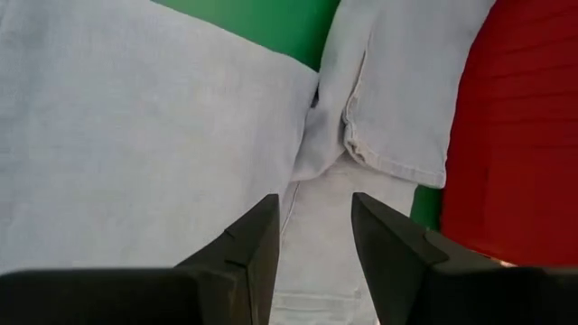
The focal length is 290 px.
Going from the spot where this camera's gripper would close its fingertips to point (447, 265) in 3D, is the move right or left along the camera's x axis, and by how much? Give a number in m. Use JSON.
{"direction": "right", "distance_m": 0.022}

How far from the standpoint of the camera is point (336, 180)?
329 millimetres

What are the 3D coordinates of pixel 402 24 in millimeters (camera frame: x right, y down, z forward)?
(145, -176, 371)

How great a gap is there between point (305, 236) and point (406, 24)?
0.297 metres

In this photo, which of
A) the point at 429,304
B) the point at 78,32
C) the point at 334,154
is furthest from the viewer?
the point at 334,154

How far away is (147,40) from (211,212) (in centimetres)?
14.6

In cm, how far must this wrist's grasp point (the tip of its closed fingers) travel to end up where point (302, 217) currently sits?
20.5

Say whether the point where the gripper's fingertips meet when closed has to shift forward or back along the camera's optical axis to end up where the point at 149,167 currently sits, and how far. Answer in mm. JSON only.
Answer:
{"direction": "forward", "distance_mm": 118}

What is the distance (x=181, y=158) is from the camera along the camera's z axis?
24.0 cm

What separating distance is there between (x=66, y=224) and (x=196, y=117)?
120 mm

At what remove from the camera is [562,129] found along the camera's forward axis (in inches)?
13.41

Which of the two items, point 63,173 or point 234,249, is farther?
point 63,173

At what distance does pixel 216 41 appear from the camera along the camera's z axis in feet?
0.832

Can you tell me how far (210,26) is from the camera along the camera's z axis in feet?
0.820

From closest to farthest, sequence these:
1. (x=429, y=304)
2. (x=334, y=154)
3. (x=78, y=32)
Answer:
(x=429, y=304), (x=78, y=32), (x=334, y=154)

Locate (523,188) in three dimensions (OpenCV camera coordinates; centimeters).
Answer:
(30.3, 3.2, 37.4)

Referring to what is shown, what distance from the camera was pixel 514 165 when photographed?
38.3 centimetres

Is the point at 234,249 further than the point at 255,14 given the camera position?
No

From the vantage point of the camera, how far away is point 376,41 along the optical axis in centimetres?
34.4

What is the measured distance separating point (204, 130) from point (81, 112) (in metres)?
0.087

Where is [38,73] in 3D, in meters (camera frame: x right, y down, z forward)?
(-0.162, -0.058, 0.188)

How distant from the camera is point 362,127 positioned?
33.1 cm

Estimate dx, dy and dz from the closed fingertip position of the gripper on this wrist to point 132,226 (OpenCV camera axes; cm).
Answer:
(-12.9, 2.9, 11.3)

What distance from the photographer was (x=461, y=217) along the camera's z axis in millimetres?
446

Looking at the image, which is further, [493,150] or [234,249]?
[493,150]

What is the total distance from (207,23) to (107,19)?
0.074 meters

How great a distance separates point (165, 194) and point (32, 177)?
0.084 m
